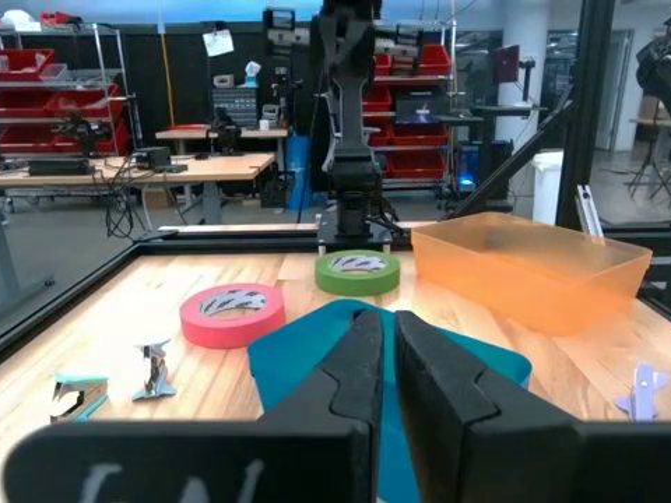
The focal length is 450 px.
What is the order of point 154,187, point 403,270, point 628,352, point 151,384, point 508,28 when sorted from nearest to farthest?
point 151,384 < point 628,352 < point 403,270 < point 154,187 < point 508,28

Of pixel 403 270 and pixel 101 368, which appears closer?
pixel 101 368

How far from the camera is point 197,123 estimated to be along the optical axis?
451.1cm

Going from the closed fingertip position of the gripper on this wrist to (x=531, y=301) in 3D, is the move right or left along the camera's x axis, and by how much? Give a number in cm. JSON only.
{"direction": "right", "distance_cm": 20.3}

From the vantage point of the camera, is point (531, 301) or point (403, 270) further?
point (403, 270)

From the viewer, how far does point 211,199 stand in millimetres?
2235

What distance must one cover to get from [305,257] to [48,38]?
15.633 ft

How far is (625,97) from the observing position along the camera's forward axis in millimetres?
4040

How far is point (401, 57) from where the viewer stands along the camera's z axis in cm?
51.3

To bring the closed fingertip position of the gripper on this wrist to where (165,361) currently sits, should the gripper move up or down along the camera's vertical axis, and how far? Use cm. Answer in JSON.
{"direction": "down", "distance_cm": 9.0}

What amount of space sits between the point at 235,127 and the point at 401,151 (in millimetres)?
2114

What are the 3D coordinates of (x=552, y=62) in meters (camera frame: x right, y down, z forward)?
(1.732, -1.510, 3.545)

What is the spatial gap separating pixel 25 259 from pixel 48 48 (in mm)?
2209

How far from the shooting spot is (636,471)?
3.5cm

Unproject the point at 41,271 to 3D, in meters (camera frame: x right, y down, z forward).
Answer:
(-1.946, 0.134, 3.030)

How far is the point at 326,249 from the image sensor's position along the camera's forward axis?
2.481 feet

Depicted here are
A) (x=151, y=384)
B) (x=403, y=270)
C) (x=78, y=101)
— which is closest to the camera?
(x=151, y=384)

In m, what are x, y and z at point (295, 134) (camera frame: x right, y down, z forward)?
(-0.361, -1.065, 4.156)

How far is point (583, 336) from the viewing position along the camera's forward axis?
1.569ft

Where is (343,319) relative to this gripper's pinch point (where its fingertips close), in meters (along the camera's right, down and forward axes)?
(-0.006, 0.042, 0.305)

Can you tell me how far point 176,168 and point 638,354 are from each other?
79.61 inches

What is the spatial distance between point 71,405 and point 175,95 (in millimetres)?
4540

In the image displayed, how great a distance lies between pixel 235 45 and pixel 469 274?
441.1cm

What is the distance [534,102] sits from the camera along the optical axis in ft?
11.65

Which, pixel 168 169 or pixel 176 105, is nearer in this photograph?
pixel 168 169

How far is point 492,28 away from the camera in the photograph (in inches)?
145.10

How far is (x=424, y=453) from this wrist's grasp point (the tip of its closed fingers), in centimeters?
3.4
